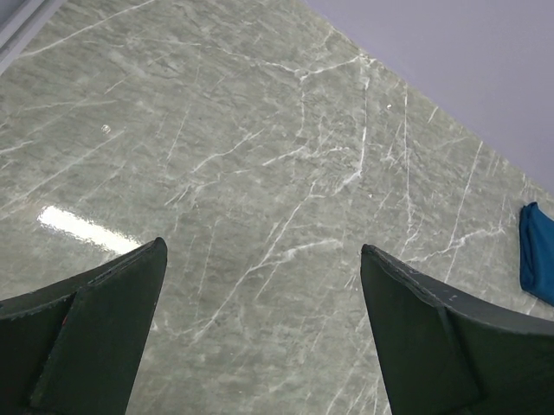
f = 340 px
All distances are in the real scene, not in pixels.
Euclidean distance the point at column 130, row 169 to the point at column 272, row 216:
19.0 cm
true distance the point at column 180, row 356 to the point at column 235, row 28:
47.2 cm
true distance the point at column 249, row 265 to the point at column 106, row 255:
16.7 cm
the point at column 197, row 69 distance from viewpoint:
47.3 cm
depth to the point at column 235, row 28:
52.2 cm
